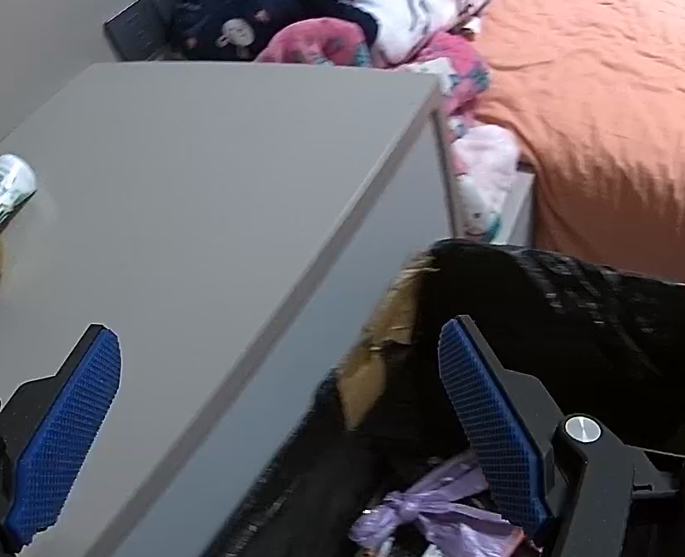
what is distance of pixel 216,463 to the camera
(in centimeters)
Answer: About 25.0 cm.
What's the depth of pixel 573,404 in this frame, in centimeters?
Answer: About 37.7 cm.
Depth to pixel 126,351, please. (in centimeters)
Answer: About 25.8 cm.
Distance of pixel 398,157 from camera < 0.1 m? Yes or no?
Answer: No.
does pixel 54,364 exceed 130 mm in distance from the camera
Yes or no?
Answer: Yes.
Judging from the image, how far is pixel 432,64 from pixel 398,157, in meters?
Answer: About 0.425 m.
